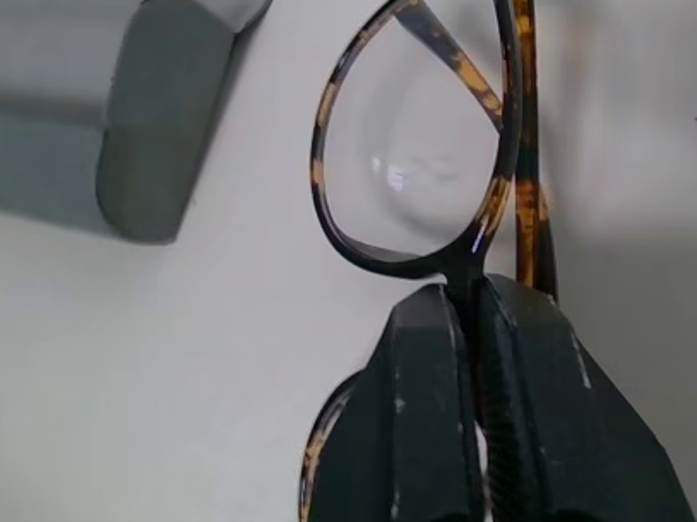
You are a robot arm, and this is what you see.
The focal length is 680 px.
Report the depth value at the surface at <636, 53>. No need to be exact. About 5 inches.
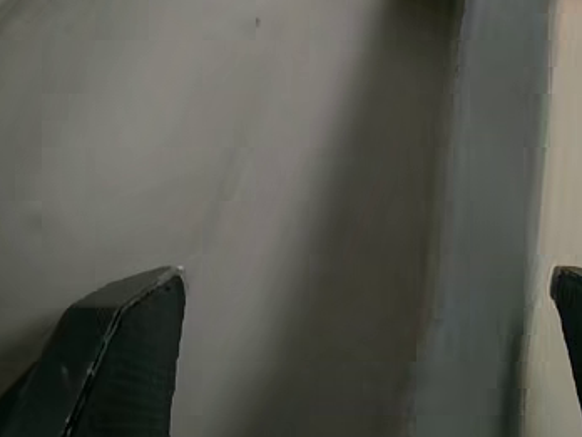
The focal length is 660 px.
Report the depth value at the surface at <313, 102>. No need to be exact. About 5 inches.
